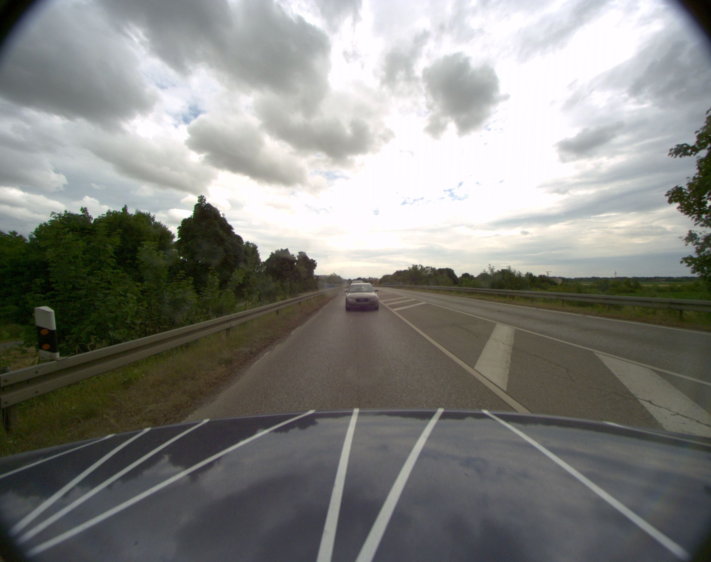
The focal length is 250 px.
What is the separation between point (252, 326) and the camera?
8.56 meters

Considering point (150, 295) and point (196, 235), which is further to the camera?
point (196, 235)

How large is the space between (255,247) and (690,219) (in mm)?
37745

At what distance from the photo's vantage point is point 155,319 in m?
6.34

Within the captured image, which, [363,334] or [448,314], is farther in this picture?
[448,314]

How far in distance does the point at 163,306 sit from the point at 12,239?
38529 millimetres

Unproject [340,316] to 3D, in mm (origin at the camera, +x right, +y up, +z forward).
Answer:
(-783, -1549, 11890)

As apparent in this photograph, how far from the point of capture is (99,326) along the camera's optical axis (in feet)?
16.2

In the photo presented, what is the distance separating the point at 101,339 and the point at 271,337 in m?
3.37

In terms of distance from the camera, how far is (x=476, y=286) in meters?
22.7

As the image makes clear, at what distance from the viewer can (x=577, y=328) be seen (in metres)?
7.76

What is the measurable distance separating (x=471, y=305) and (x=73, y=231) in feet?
92.6

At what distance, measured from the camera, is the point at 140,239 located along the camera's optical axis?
19139 mm

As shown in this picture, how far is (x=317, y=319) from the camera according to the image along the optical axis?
36.6ft

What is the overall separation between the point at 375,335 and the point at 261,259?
3519 cm

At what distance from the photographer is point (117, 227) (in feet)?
61.6

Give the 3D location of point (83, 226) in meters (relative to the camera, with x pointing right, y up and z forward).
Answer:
(-20.53, 4.30, 18.77)

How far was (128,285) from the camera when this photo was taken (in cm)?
640

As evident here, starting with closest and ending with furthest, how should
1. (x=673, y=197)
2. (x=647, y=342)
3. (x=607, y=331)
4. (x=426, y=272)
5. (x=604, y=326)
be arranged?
(x=647, y=342) → (x=607, y=331) → (x=604, y=326) → (x=673, y=197) → (x=426, y=272)

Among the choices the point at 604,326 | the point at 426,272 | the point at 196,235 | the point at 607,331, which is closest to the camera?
the point at 607,331

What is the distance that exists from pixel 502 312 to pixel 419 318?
433 cm

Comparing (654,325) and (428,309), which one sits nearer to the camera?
(654,325)

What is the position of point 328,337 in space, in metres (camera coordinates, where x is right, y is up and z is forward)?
(-0.87, -1.61, 7.55)
